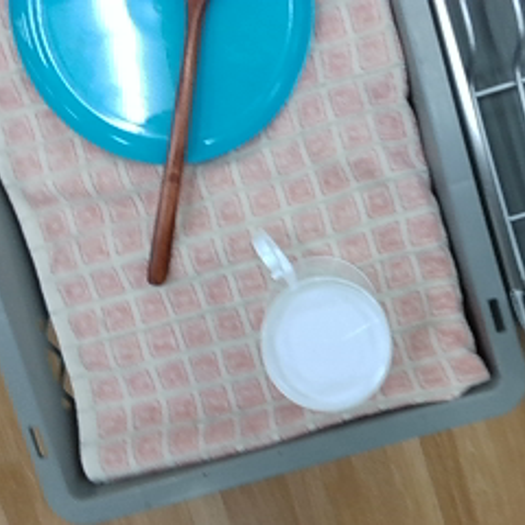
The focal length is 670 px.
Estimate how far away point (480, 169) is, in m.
0.374
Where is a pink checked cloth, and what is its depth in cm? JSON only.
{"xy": [173, 390], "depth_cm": 42.4}
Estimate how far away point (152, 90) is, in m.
0.397
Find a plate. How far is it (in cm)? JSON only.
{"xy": [101, 60], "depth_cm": 39.6}
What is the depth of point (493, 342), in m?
0.387
